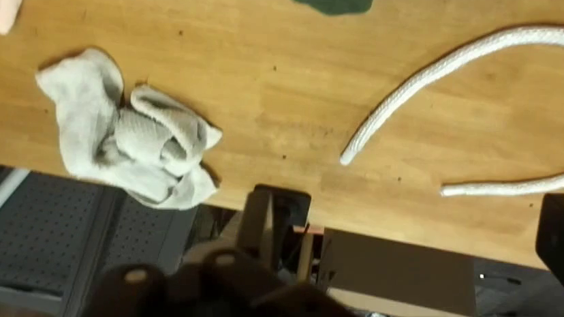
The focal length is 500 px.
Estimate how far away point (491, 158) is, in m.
0.537
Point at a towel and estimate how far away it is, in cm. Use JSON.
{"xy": [133, 146], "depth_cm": 52.0}
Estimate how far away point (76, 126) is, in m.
0.501
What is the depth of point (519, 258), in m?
0.699
